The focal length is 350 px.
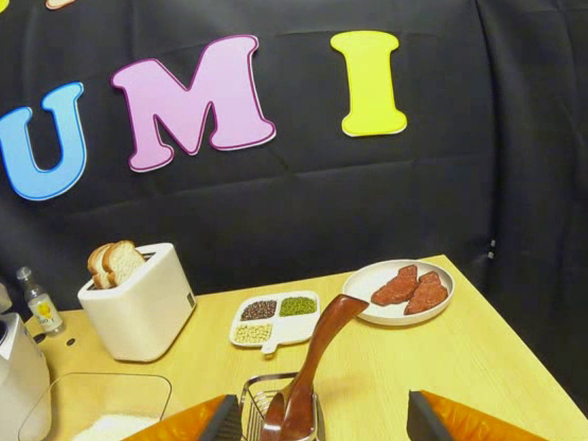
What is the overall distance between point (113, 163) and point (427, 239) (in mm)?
818

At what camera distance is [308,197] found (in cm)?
79.2

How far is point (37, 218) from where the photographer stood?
2.400 feet

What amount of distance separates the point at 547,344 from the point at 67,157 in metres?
1.365

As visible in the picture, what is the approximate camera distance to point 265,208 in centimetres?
79.0

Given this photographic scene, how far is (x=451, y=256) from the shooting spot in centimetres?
86.8

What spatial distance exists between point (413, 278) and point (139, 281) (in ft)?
1.596

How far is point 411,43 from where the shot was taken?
0.704 m

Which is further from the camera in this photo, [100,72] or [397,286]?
[100,72]

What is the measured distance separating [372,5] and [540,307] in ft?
3.223

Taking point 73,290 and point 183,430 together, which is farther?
point 73,290

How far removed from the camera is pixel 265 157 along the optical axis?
0.759 m

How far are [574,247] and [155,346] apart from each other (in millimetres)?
915

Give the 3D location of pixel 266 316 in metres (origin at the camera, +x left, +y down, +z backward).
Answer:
(0.051, 0.195, -0.592)

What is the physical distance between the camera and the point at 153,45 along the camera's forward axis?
0.655m

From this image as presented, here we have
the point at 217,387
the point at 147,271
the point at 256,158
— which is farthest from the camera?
the point at 256,158

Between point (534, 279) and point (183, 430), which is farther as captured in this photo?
point (534, 279)

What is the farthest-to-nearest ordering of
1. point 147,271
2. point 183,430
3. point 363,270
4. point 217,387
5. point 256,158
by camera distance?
point 256,158 > point 363,270 > point 147,271 > point 217,387 > point 183,430

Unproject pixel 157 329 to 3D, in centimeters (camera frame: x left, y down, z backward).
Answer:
(24.2, 20.8, -53.3)

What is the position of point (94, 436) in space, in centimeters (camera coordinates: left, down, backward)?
(29.9, 33.7, -32.8)

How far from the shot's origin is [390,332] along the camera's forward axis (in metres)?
0.483

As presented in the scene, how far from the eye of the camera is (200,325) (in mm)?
614

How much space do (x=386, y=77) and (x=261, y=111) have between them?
12.12 inches
